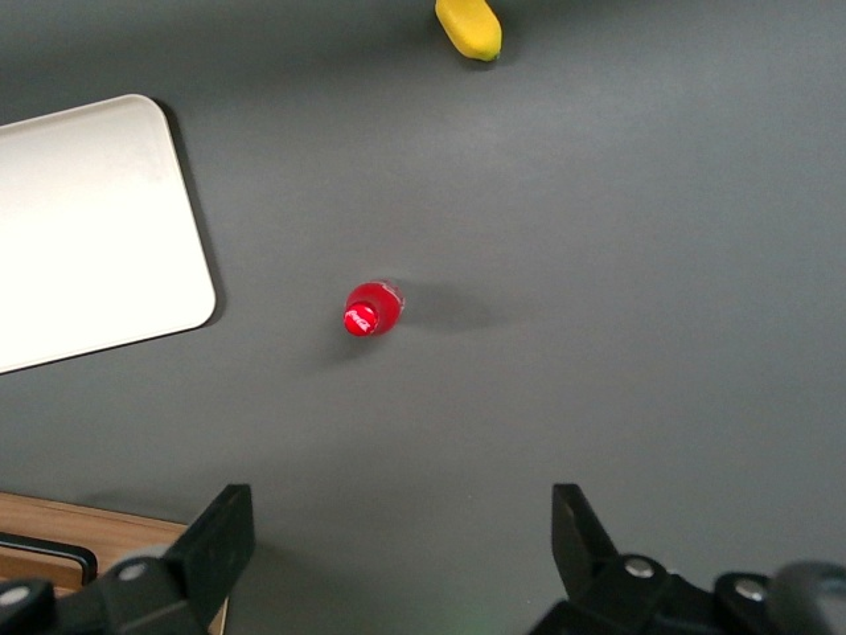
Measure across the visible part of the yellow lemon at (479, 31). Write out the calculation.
Real span ≈ 5.9 cm
Opposite edges: (444, 31), (501, 31)
Span in the image = 501 - 444 = 57 px
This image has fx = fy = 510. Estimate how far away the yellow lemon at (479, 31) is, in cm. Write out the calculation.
Distance from the camera = focal length * real span / span in the image = 510 * 5.9 / 57 = 52.8 cm
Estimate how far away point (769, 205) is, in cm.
56.9
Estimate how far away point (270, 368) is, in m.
0.603
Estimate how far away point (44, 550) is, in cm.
53.6
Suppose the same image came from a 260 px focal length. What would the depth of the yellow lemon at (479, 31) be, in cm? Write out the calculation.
Distance from the camera = focal length * real span / span in the image = 260 * 5.9 / 57 = 26.9 cm
